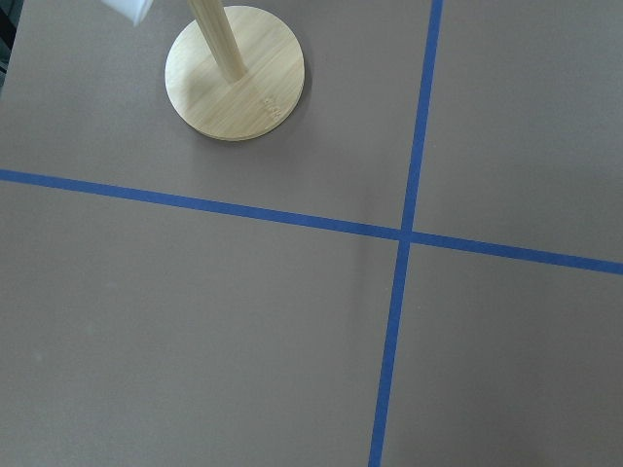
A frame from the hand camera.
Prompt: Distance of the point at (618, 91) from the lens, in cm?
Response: 40.5 cm.

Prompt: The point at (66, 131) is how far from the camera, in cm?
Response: 42.0 cm.

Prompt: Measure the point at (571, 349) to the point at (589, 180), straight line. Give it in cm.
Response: 14.7 cm.

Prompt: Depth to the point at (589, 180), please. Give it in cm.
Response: 39.6 cm.

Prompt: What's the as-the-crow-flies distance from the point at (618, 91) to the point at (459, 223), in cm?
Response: 18.9 cm.

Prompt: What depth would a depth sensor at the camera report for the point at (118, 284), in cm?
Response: 40.0 cm.

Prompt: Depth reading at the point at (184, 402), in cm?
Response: 38.5 cm.

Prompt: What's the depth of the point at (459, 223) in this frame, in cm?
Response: 39.5 cm.

